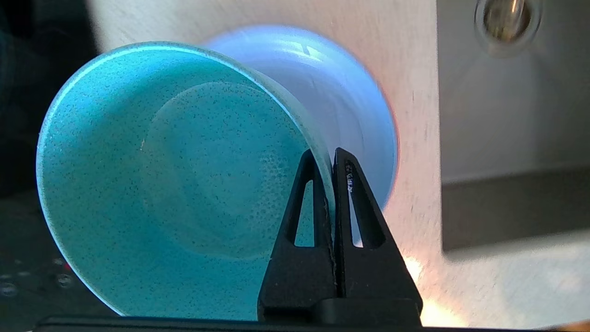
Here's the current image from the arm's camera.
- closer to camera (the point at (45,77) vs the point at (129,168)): point at (129,168)
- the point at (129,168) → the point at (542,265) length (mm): 414
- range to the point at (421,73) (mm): 274
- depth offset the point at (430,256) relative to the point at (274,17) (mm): 58
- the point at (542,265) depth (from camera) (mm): 327
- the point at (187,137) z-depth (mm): 172
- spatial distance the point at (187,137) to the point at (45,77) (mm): 155
